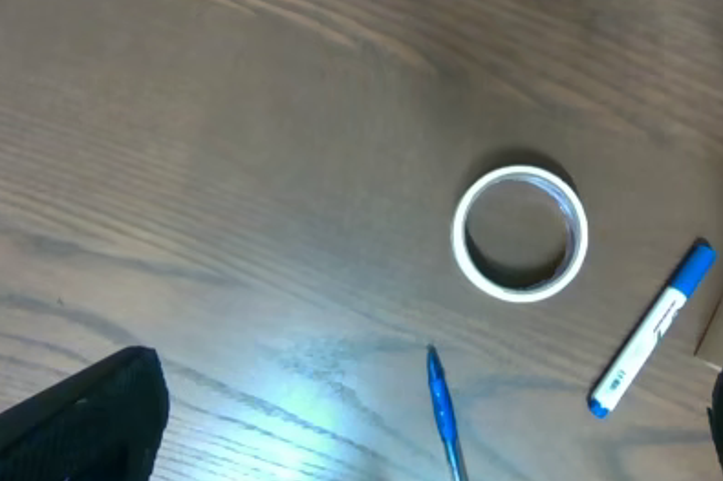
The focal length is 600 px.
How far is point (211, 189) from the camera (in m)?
0.411
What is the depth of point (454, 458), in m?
0.395
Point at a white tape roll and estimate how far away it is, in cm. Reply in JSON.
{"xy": [517, 172], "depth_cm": 40.7}
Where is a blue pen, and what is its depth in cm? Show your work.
Position in the image: (643, 341)
Opposite edges: (593, 414), (709, 245)
Apparent size = √((709 − 593)² + (414 − 245)²) = 205 px
Real size ≈ 14.2 cm
Depth = focal length × real size ÷ apparent size = 600 × 14.2 ÷ 205 = 41.6 cm
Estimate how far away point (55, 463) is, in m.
0.070
